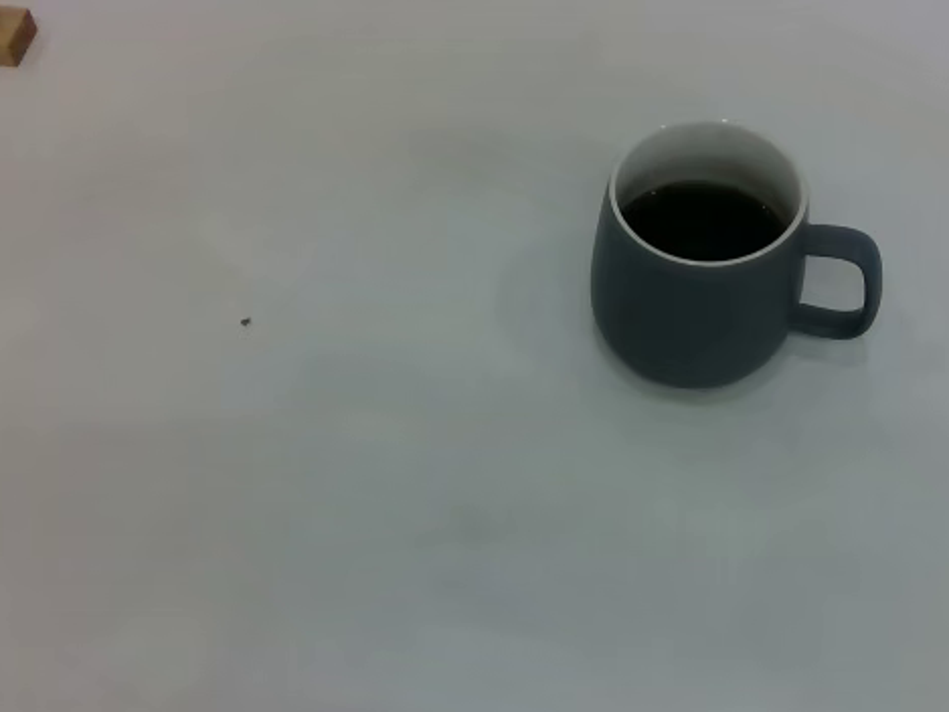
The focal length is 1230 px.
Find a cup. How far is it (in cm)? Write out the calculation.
Position in the image: (701, 306)
Edges: (677, 126), (765, 363)
Size in the image = sqrt((765 - 677)**2 + (363 - 126)**2) = 253 px
Physical size ~ 11.3 cm
Distance from the camera = focal length * physical size / size in the image = 1230 * 11.3 / 253 = 54.9 cm
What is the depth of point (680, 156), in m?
0.554
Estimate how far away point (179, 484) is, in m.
0.543
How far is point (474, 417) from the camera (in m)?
0.563
